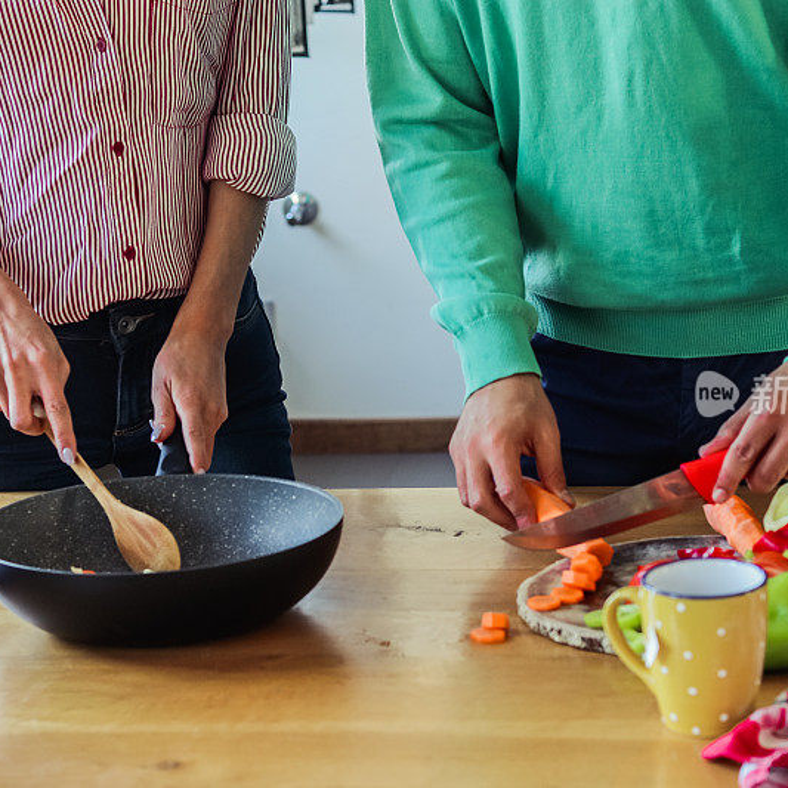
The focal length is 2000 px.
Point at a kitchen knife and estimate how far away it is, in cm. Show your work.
Position in the image: (626, 506)
Edges: (513, 544), (717, 473)
Apparent span = sqrt((717 - 513)**2 + (544 - 473)**2) = 216 px
Physical span ~ 17.1 cm
Distance from the camera = focal length * physical span / apparent span = 2000 * 17.1 / 216 = 158.3 cm
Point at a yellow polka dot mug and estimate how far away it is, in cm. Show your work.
Position in the image: (698, 640)
Edges: (691, 559), (705, 735)
Apparent span = sqrt((705 - 691)**2 + (735 - 559)**2) = 177 px
Physical span ~ 11.7 cm
Distance from the camera = focal length * physical span / apparent span = 2000 * 11.7 / 177 = 132.2 cm
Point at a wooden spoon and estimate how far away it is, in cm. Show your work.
Position in the image: (126, 521)
Edges: (34, 404), (170, 571)
Apparent span = sqrt((170 - 34)**2 + (571 - 404)**2) = 215 px
Physical span ~ 17.6 cm
Distance from the camera = focal length * physical span / apparent span = 2000 * 17.6 / 215 = 163.7 cm
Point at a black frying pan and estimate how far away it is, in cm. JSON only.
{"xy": [164, 608], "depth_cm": 147.0}
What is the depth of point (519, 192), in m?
1.89
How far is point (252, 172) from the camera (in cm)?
195.3
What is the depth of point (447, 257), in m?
1.81
